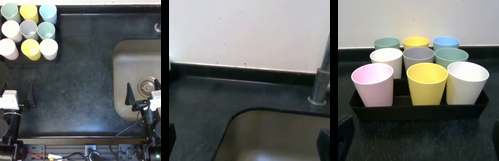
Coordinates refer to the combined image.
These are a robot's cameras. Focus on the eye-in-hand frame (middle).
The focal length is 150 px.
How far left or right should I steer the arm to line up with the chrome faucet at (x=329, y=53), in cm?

right by 19.5 centimetres

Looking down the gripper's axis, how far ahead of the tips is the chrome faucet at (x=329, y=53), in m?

0.270 metres

